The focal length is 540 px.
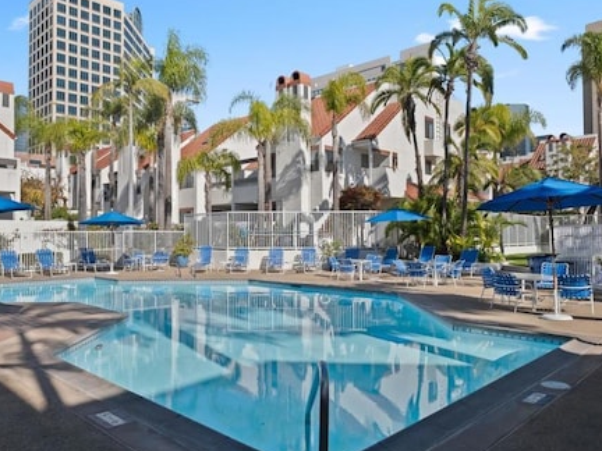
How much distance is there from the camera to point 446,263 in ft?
59.6

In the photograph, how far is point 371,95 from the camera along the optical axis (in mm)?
32692

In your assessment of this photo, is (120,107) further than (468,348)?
Yes

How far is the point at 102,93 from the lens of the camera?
32.0 m

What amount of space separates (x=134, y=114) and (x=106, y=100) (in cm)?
488

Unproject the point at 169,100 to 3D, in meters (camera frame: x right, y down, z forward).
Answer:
(-6.60, -6.25, 26.90)

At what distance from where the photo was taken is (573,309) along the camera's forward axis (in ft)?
39.5

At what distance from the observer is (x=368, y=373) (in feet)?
27.8

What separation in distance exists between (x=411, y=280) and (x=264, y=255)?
712 centimetres

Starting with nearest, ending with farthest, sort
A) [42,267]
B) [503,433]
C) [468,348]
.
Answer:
[503,433], [468,348], [42,267]

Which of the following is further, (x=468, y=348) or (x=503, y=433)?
(x=468, y=348)

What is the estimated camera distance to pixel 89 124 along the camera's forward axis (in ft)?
125

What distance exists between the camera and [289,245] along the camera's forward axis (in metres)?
23.8

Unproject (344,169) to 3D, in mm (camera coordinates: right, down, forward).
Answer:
(2445, -3184, 30745)

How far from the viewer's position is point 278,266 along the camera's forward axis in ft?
74.1

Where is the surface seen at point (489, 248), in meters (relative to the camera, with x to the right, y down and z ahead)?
(8.01, 0.97, 23.57)

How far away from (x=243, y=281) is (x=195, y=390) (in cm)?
1248

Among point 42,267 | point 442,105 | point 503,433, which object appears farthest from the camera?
point 442,105

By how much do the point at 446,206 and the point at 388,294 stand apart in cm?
958

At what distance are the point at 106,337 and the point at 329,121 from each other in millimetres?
23236

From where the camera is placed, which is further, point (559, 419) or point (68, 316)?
point (68, 316)

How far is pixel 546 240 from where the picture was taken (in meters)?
35.7

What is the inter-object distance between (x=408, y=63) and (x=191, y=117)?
464 inches
